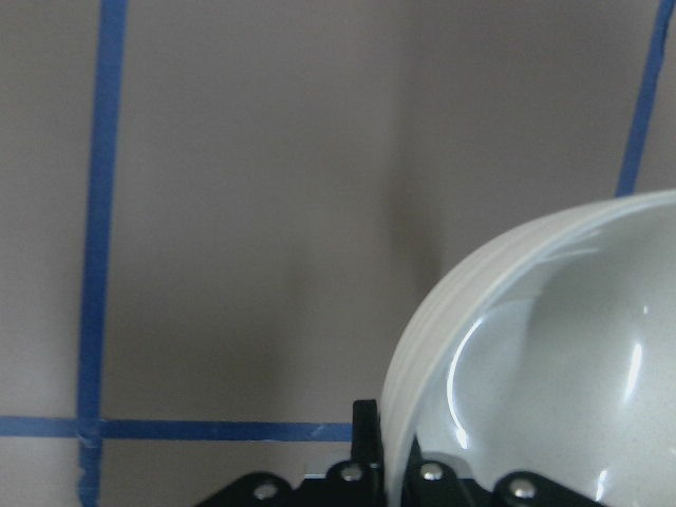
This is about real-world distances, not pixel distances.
Q: need distance pixel (129, 434) to pixel (440, 117)
Reply in plain English.
A: From pixel (129, 434) to pixel (440, 117) it is 203 mm.
Q: please estimate depth for pixel (129, 434)
Reply in plain English.
A: Looking through the camera, pixel (129, 434) is about 224 mm away.
Q: Depth reading at pixel (440, 117)? Reply in plain English.
A: In this image, the depth of pixel (440, 117) is roughly 222 mm.
Q: Pixel (604, 334) vs pixel (251, 314), which is nearer the lens? Reply in plain English.
A: From the camera's viewpoint, the closer of pixel (604, 334) and pixel (251, 314) is pixel (604, 334).
